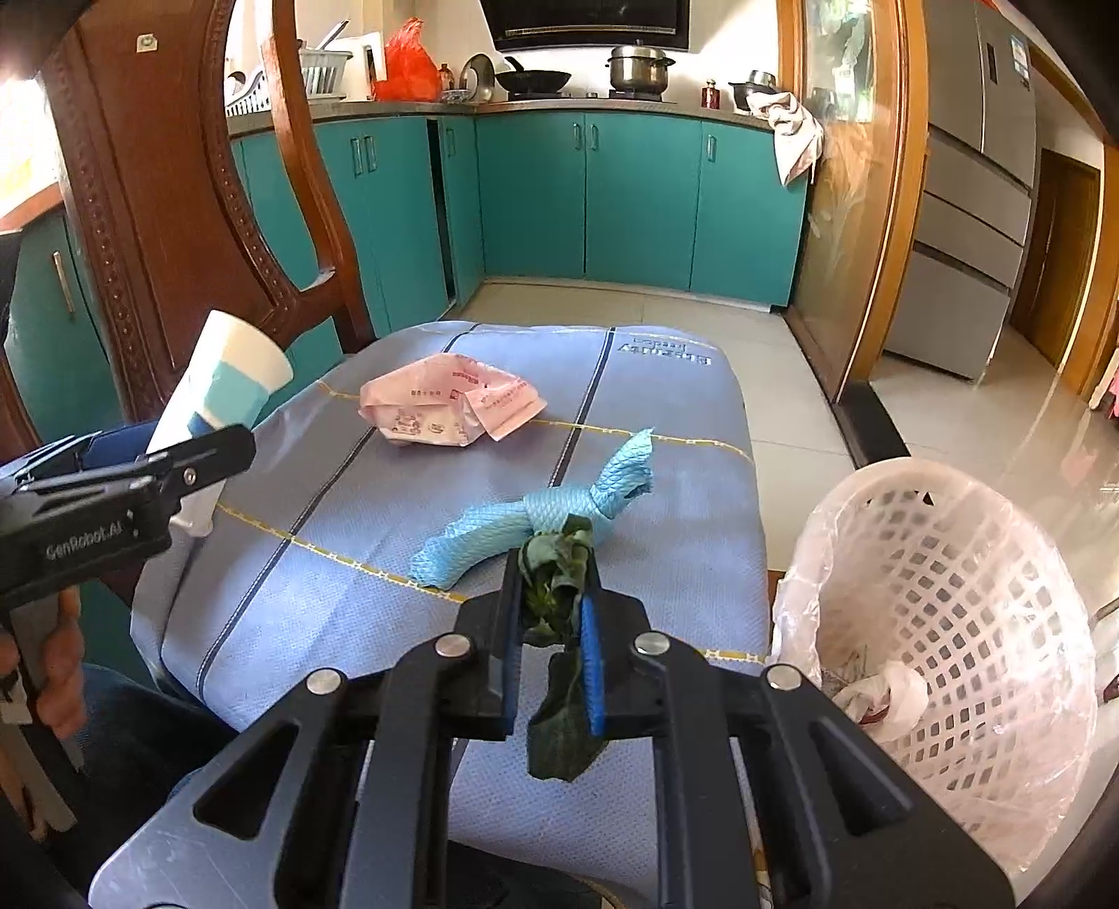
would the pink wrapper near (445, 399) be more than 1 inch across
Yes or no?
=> yes
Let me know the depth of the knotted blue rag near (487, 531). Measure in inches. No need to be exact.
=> 9 inches
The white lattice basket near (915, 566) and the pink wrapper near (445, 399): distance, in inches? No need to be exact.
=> 15 inches
